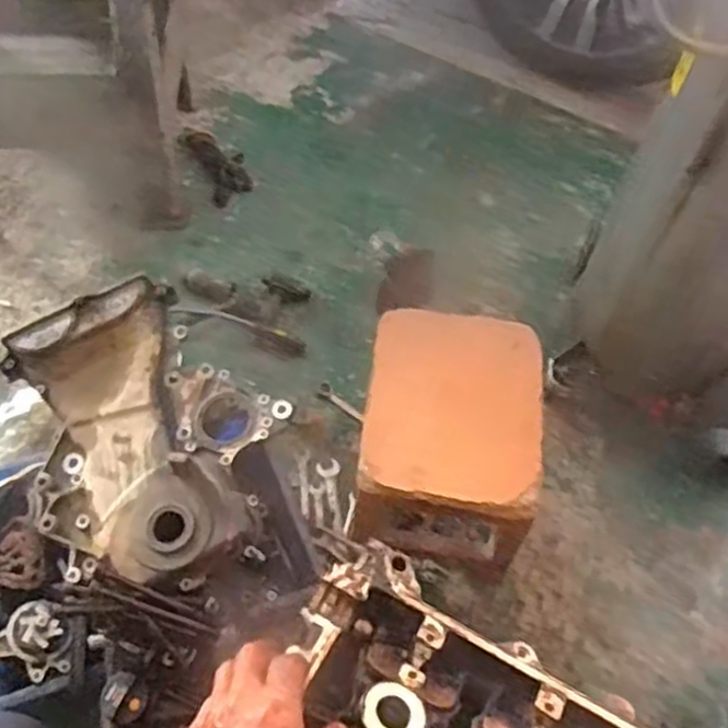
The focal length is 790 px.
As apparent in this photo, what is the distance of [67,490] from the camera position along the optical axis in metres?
0.926

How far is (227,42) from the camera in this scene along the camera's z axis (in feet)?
5.780

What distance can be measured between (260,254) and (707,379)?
73.6 centimetres

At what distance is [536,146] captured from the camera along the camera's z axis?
1668 millimetres

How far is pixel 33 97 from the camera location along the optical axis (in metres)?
1.365

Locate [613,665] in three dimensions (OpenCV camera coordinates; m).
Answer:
(0.327, 0.400, 1.069)

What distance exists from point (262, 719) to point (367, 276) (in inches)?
40.60

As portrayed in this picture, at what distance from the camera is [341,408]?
4.121 feet

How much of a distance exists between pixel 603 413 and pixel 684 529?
184 mm

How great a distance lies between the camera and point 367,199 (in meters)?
1.610

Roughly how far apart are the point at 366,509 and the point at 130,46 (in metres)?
0.826

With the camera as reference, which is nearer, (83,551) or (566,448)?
(83,551)

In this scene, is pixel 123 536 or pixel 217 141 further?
pixel 217 141

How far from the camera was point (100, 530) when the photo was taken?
88.4 centimetres

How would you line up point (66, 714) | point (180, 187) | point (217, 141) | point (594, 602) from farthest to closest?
point (217, 141), point (180, 187), point (594, 602), point (66, 714)

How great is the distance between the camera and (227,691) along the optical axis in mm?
453

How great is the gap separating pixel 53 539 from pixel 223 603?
22.1cm

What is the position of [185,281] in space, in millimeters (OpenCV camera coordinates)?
(-300, -137, 1297)

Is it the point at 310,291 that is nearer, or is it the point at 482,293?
the point at 310,291

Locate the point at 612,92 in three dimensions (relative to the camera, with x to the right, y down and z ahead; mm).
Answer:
(526, -581, 1780)

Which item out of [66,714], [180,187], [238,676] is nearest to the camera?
[238,676]

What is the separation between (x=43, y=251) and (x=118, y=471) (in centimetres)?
69.2

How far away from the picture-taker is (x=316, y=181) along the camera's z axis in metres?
1.614
